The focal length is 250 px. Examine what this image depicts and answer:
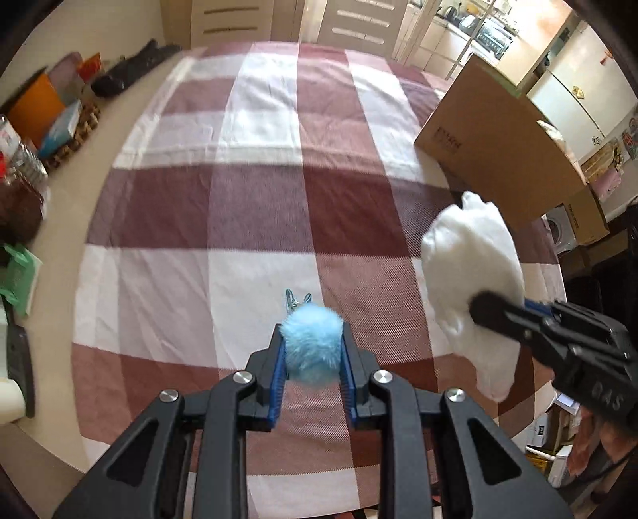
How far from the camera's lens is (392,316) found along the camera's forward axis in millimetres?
248

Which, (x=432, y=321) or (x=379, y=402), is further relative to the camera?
(x=432, y=321)

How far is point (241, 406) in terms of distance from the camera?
0.069m

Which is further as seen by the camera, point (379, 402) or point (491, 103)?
point (491, 103)

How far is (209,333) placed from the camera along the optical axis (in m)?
0.216

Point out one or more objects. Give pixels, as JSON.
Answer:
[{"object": "white refrigerator", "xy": [574, 95]}, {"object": "white front-loading washing machine", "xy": [560, 231]}, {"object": "maroon-and-white checked cotton cloth", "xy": [255, 191]}]

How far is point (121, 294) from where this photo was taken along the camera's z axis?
0.210m

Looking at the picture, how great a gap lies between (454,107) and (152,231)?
43.8 centimetres

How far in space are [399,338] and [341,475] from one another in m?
0.159

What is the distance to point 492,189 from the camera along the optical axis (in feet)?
1.009

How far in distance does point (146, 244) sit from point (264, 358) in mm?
234

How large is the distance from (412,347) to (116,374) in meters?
0.331

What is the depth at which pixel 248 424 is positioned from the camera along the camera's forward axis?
6.6cm

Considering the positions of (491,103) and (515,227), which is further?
(515,227)

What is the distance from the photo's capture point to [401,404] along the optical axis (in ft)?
0.212

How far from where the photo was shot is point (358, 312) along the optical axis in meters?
0.245

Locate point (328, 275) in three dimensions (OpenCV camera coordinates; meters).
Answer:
(0.014, 0.007, 0.255)

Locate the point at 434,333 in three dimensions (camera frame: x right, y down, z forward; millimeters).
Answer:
(135, 74, 247)
